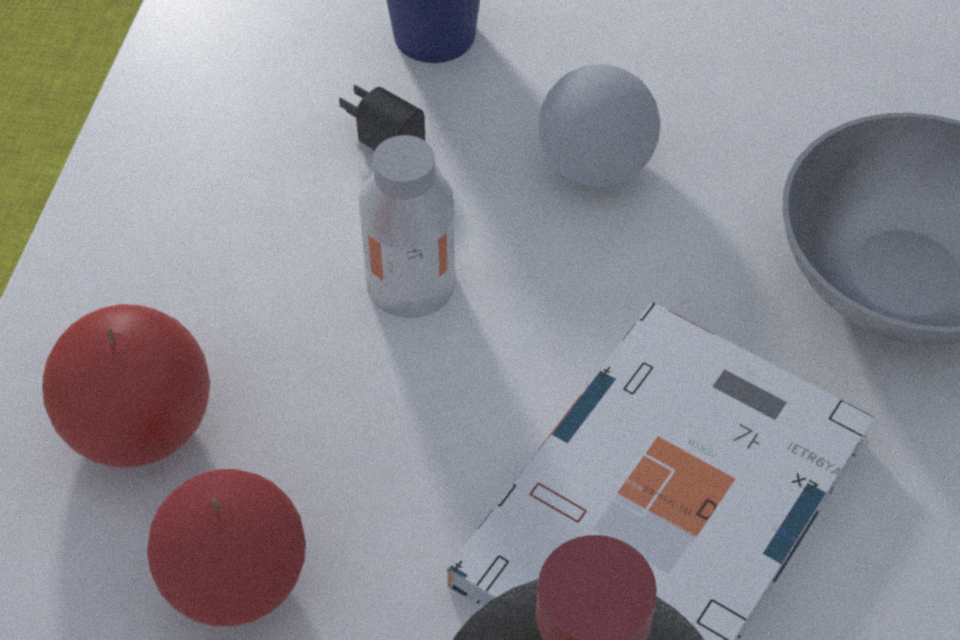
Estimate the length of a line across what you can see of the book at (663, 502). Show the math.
Real size ≈ 12.7 cm
Edges: (551, 432), (779, 575)
Size in pixels = √((779 − 551)² + (575 − 432)²) = 269 px
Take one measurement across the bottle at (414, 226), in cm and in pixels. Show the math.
Real size ≈ 4.6 cm
Edges: (361, 228), (454, 225)
Size in pixels = √((454 − 361)² + (228 − 225)²) = 93 px
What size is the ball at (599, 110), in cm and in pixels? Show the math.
Real size ≈ 6.5 cm
Edges: (599, 64), (599, 186)
Size in pixels = 186 − 64 = 122 px
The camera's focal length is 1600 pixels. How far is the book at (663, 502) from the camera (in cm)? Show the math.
Depth = focal length × real size ÷ size in pixels = 1600 × 12.7 ÷ 269 = 75.5 cm
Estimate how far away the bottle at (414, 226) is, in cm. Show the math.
Depth = focal length × real size ÷ size in pixels = 1600 × 4.6 ÷ 93 = 79.1 cm
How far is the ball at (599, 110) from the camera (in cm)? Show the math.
Depth = focal length × real size ÷ size in pixels = 1600 × 6.5 ÷ 122 = 85.2 cm
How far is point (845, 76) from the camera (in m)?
0.943
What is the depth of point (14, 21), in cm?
229.7
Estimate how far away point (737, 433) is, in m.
0.773
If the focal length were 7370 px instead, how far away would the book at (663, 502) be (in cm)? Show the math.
Depth = focal length × real size ÷ size in pixels = 7370 × 12.7 ÷ 269 = 348.0 cm
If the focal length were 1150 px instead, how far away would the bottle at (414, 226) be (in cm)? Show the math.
Depth = focal length × real size ÷ size in pixels = 1150 × 4.6 ÷ 93 = 56.9 cm
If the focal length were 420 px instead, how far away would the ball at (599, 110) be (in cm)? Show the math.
Depth = focal length × real size ÷ size in pixels = 420 × 6.5 ÷ 122 = 22.4 cm
